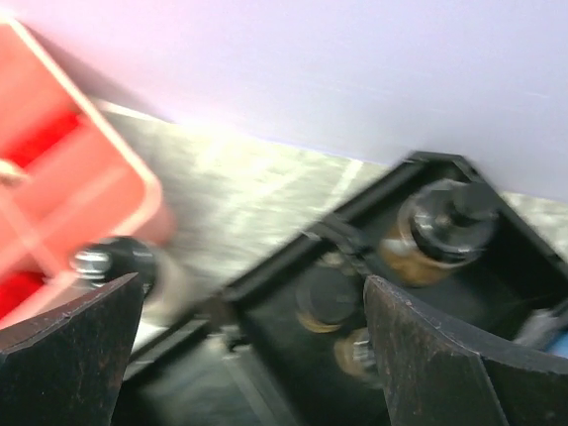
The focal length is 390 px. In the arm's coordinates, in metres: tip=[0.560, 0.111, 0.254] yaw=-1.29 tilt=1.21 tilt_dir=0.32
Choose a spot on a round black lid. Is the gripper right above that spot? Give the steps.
Round black lid: pixel (451, 213)
Spot straight below the gripper: (288, 335)
Error right in the picture ≈ 0.117 m
Error up in the picture ≈ 0.068 m
Picture right, in the arm's axes = (cos(yaw), sin(yaw)) = (cos(-1.29), sin(-1.29)) = (0.277, -0.961)
Picture up, in the arm's axes = (-sin(yaw), cos(yaw)) = (0.961, 0.277)
Move = error right · picture right + error up · picture up = 0.117 · (0.277, -0.961) + 0.068 · (0.961, 0.277) = (0.098, -0.094) m
Goal = tip + move = (0.560, 0.111) + (0.098, -0.094) = (0.658, 0.017) m
Length of the move = √(0.098² + (-0.094)²) = 0.136 m
Lined up (within 0.02 m)? 0.136 ≥ 0.02, so no
